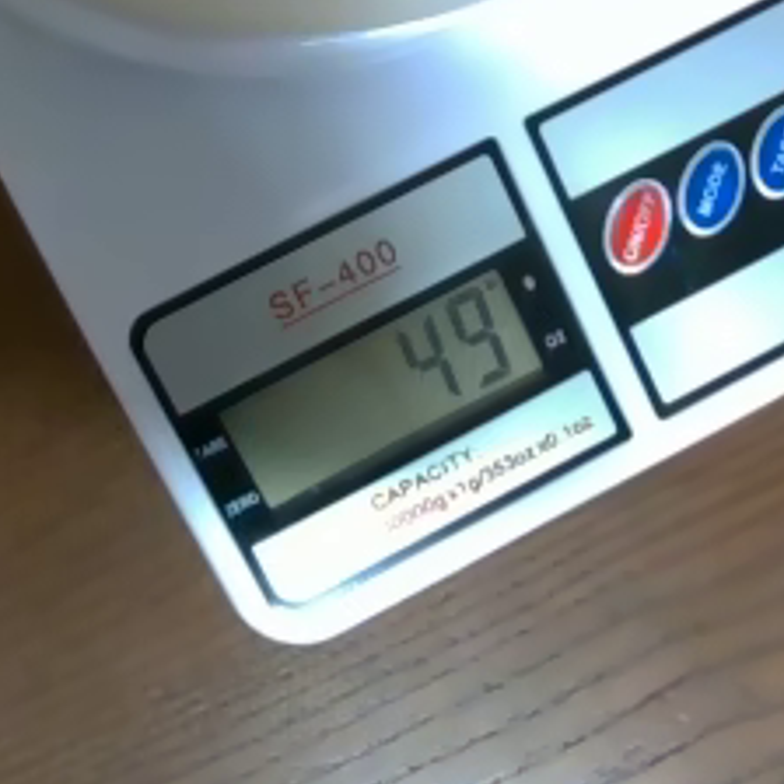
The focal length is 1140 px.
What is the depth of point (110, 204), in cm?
17.9
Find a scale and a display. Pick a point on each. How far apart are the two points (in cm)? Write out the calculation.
Scale: at (456, 260), depth ~ 18.7 cm
Display: at (449, 355), depth ~ 18.9 cm
Difference across the image ~ 1.5 cm
Depth difference = 18.9 - 18.7 = 0.2 cm
Distance = sqrt(difference across the image**2 + depth difference**2) = sqrt(1.5**2 + 0.2**2) = 1.5 cm
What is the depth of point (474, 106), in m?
0.18
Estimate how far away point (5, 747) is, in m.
0.20
